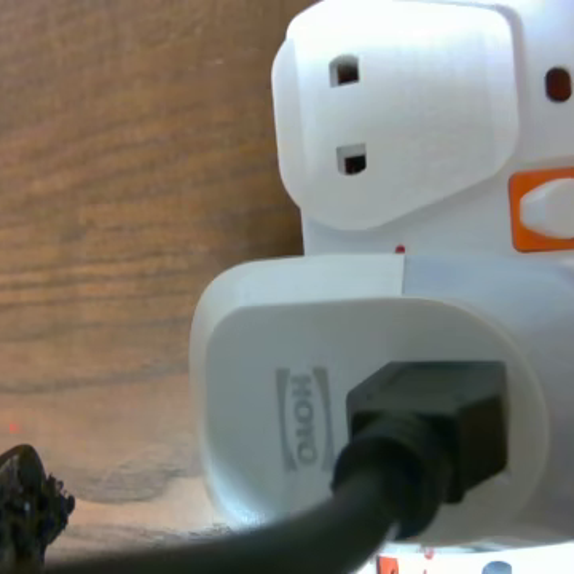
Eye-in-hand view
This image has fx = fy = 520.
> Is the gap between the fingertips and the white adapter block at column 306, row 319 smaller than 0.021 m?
Nope.
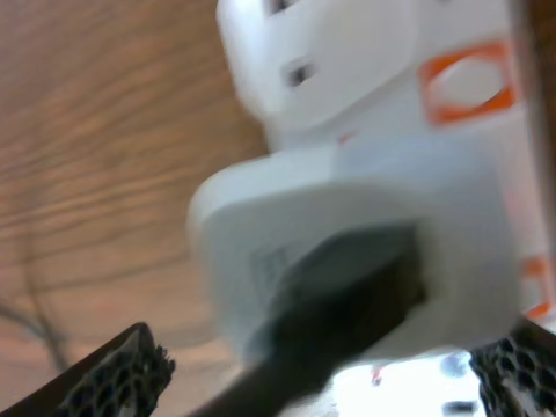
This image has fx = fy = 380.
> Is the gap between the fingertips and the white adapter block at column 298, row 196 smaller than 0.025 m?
Nope.
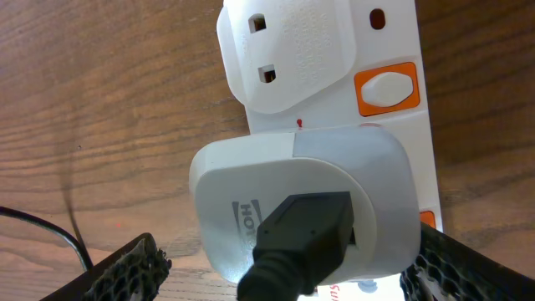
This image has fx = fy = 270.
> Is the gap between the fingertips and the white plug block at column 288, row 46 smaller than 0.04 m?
Nope.
